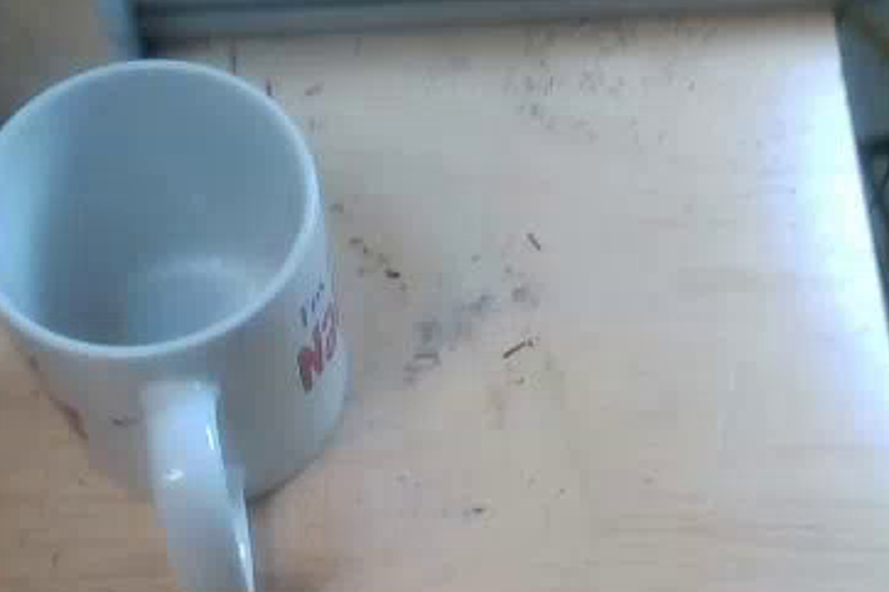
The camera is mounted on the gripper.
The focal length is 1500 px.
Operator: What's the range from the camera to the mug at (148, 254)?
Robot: 41.7 centimeters
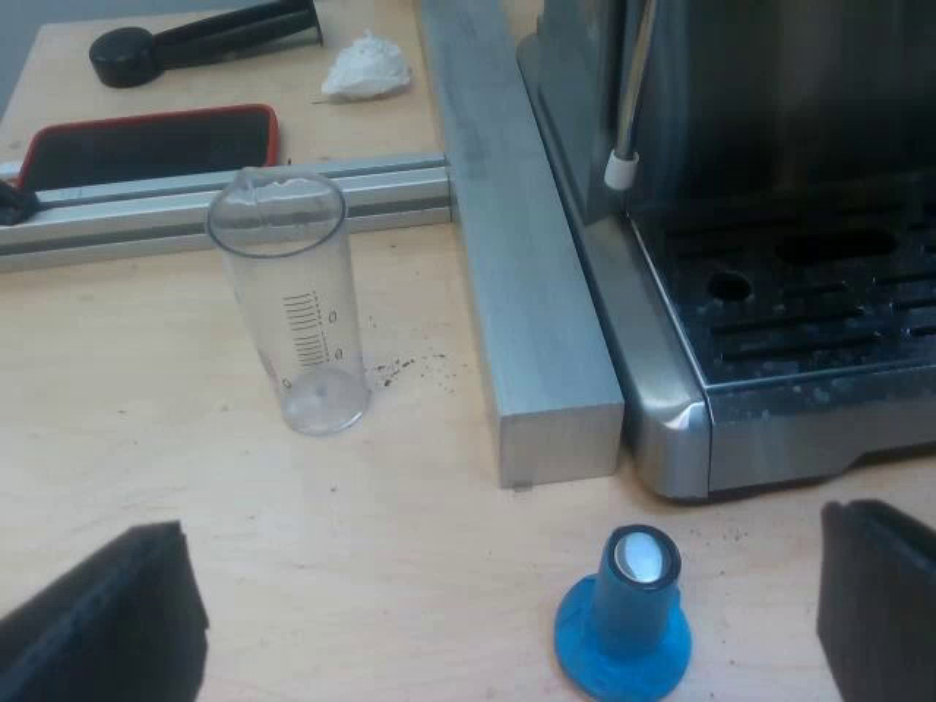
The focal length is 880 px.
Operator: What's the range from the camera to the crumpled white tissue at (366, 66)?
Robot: 57.7 centimeters
